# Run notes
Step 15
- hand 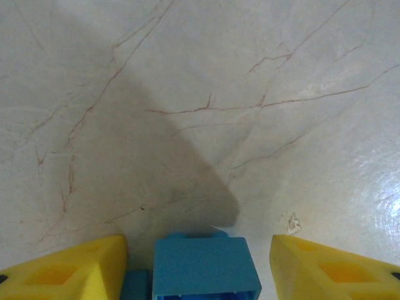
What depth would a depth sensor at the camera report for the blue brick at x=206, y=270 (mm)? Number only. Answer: 74
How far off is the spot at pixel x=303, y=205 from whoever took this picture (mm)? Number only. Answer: 92
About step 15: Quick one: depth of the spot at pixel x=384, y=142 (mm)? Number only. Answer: 82
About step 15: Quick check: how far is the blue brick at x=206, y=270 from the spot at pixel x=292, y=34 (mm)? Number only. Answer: 68
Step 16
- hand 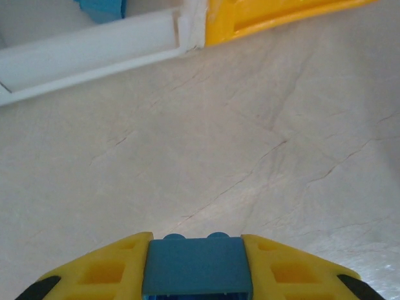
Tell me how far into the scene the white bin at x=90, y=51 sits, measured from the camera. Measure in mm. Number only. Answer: 123
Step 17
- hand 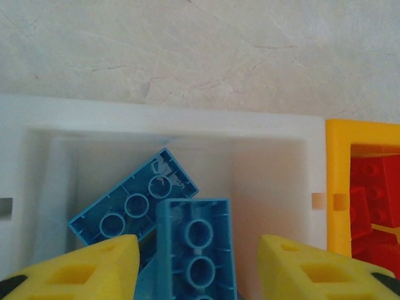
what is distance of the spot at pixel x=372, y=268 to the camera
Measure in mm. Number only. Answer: 65
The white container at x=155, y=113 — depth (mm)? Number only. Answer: 89
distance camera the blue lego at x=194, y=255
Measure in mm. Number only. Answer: 101
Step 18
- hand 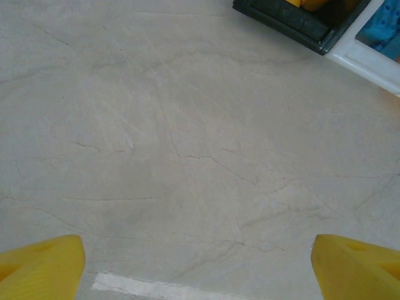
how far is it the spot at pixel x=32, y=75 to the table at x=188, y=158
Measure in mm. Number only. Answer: 173
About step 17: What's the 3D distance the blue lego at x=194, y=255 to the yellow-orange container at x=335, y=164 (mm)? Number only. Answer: 68
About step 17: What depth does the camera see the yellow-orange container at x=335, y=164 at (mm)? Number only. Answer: 105
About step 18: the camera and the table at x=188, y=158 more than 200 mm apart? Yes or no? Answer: Yes.
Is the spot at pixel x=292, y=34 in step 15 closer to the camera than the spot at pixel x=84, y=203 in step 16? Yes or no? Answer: Yes.
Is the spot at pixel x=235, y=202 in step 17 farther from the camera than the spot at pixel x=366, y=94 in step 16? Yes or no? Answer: No.
